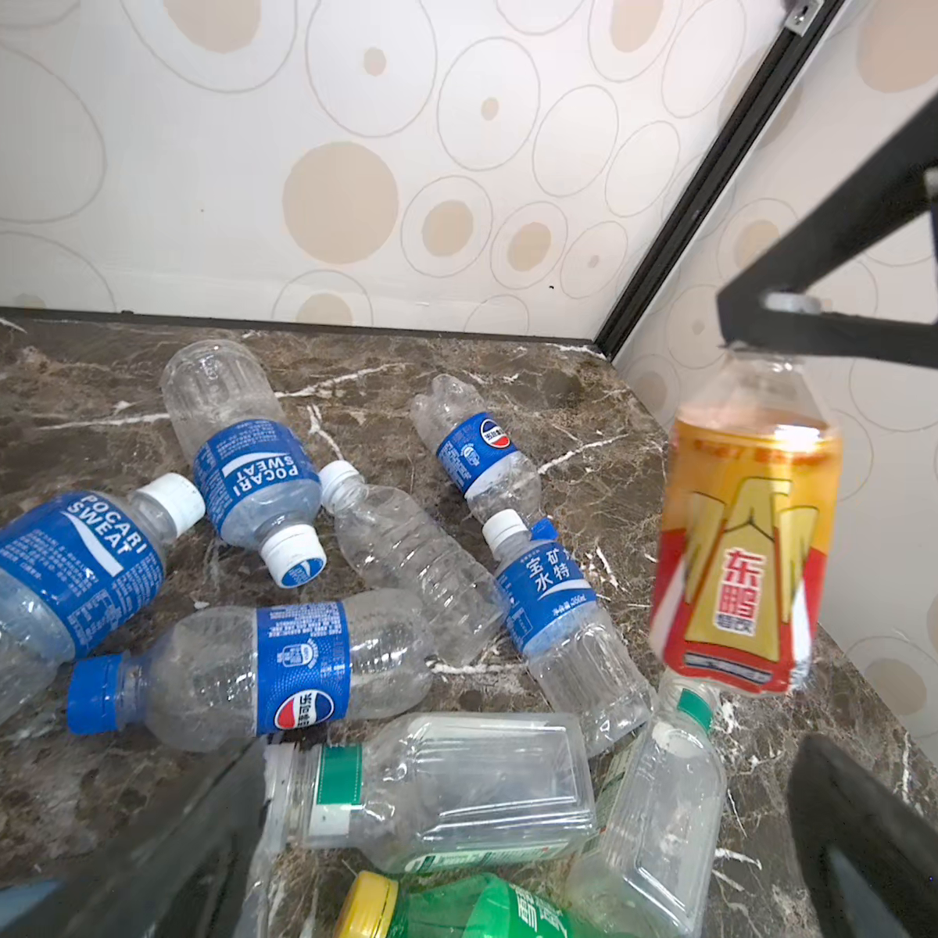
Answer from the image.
Along the line the hand is pointing, how far ahead of the fingertips does the yellow cap at (377,907) lie? Report lengths in mm.

55

What lateral correction lines the TCP up with the yellow cap at (377,907)? Report lengths in mm.

58 left

How far does the hand have to reach forward to get level with the green bottle? Report lengths in mm.

60

Left/right offset of the green bottle with respect to the end effector? Report lengths in mm.

17 left

